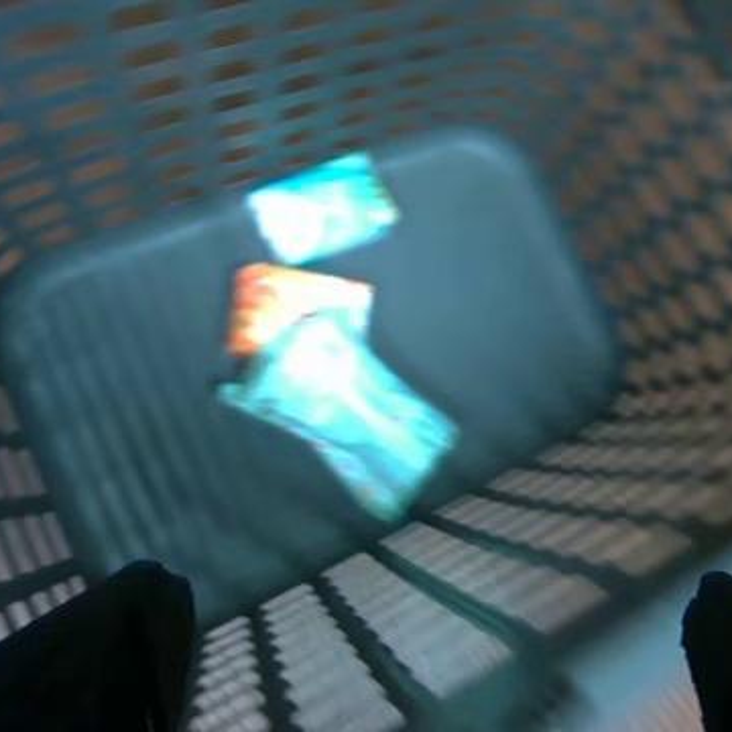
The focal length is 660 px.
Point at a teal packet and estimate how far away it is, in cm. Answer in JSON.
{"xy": [320, 387], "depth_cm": 37.4}
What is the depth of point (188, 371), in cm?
38.7
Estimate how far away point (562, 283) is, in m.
0.464
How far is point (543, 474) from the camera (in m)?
0.371
